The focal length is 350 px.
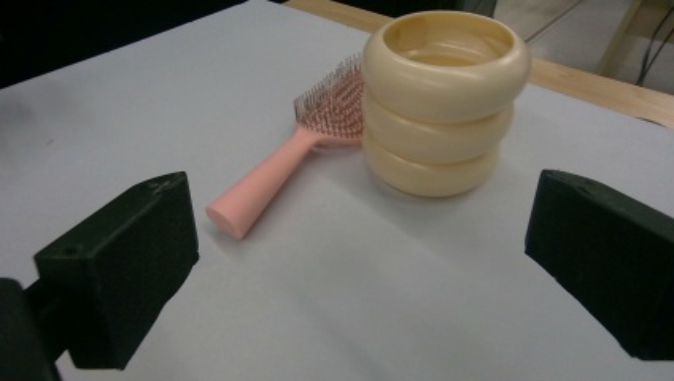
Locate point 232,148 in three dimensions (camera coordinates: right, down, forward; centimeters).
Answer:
(-9.1, -3.7, 30.5)

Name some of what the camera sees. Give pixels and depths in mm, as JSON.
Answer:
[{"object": "hairbrush", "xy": [278, 173], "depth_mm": 250}]

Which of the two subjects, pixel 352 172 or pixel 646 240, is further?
pixel 352 172

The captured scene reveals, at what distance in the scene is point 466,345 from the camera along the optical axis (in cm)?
18.2

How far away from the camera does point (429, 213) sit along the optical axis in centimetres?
24.4

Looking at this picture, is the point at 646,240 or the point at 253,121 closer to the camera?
the point at 646,240

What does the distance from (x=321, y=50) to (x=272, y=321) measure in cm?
33.9

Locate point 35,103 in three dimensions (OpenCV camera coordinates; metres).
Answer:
(-0.326, -0.094, 0.373)

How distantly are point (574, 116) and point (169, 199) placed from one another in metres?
0.35

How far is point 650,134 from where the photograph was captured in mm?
287

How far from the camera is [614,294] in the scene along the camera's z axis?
6.9cm

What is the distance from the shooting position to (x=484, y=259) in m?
0.22

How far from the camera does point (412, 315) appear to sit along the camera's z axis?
0.20 m

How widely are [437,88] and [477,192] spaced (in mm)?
102

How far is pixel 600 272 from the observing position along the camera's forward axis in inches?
2.83

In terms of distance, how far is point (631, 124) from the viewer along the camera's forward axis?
0.975 ft

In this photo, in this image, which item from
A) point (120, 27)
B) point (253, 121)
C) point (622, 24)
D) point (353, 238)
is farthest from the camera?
point (622, 24)

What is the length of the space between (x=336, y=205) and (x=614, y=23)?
8.618ft
